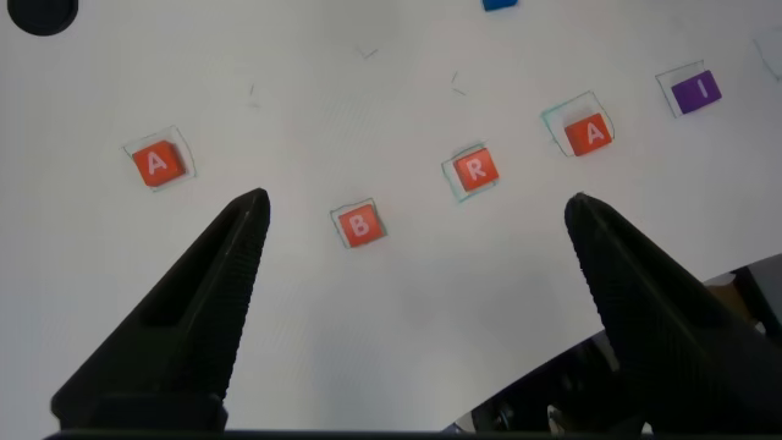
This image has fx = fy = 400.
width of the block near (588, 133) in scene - 33 mm
